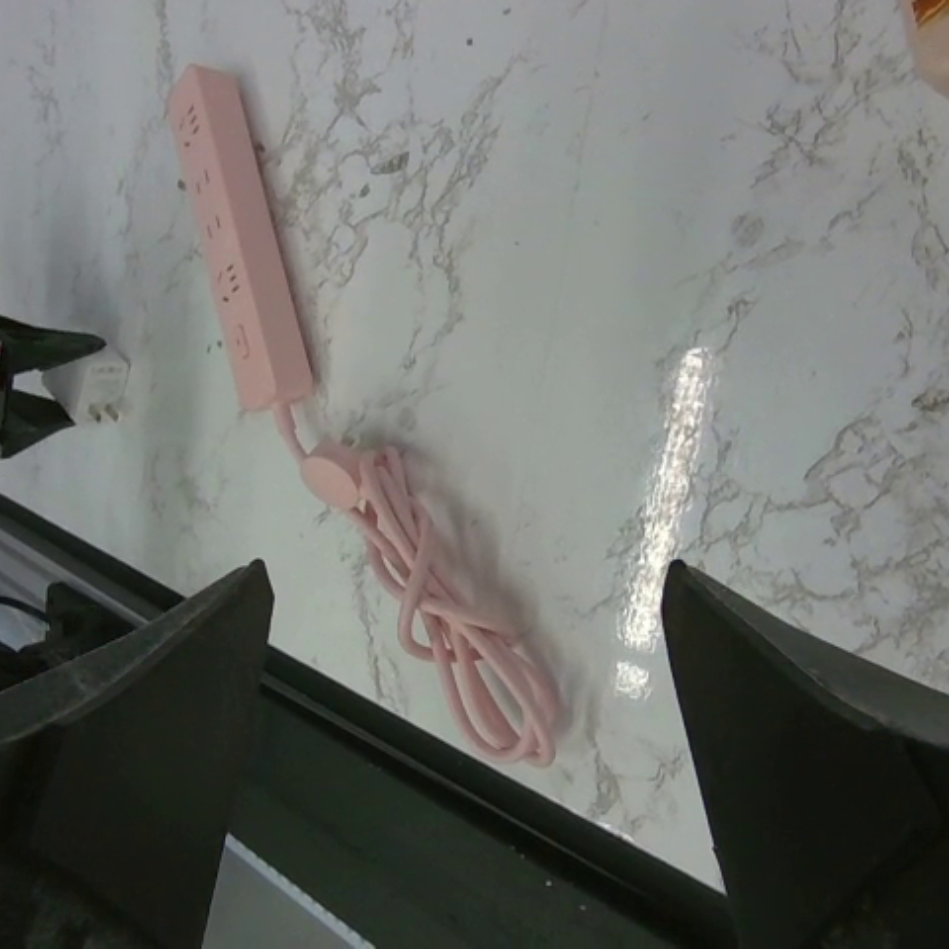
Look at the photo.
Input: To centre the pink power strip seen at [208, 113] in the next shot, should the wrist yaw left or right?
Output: left
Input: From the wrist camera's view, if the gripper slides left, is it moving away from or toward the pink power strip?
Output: toward
